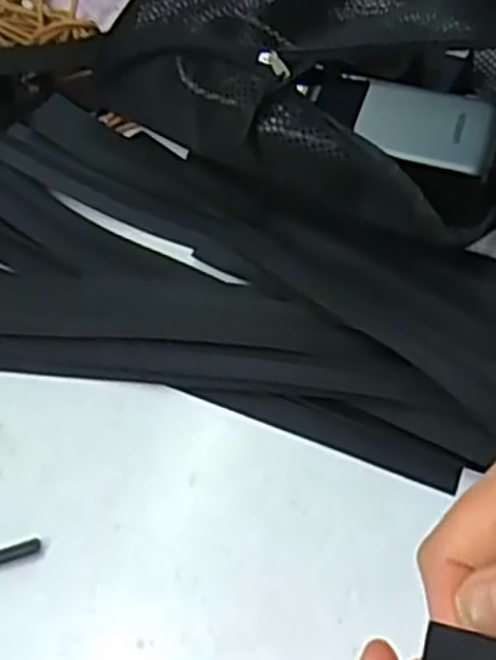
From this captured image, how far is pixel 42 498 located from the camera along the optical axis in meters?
0.382

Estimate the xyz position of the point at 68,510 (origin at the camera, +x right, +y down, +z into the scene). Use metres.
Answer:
(-0.078, 0.077, 0.379)

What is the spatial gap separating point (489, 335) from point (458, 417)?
0.047 meters

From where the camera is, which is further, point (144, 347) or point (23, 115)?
point (23, 115)

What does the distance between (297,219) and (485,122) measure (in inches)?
4.47

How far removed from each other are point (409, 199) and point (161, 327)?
13.9cm

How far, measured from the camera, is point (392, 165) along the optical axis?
40.1cm

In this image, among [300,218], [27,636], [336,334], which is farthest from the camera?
[300,218]

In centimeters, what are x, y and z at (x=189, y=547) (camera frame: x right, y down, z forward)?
(-2.4, 8.9, 36.4)

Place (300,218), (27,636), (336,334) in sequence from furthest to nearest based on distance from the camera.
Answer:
(300,218) > (336,334) > (27,636)

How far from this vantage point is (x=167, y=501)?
0.376m

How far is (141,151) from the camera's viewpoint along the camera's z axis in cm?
48.6

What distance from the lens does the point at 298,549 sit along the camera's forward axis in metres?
0.360

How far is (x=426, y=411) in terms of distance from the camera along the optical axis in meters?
0.374

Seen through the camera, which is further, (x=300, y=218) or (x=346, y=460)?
(x=300, y=218)

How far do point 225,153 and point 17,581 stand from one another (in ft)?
0.798

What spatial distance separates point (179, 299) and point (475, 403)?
6.00 inches

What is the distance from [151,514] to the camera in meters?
0.374

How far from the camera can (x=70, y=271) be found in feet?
1.434

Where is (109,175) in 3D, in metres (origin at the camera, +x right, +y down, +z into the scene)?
(-0.081, -0.091, 0.472)

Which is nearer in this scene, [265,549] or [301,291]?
[265,549]

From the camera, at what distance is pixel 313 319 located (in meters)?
0.403

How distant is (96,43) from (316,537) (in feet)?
1.137
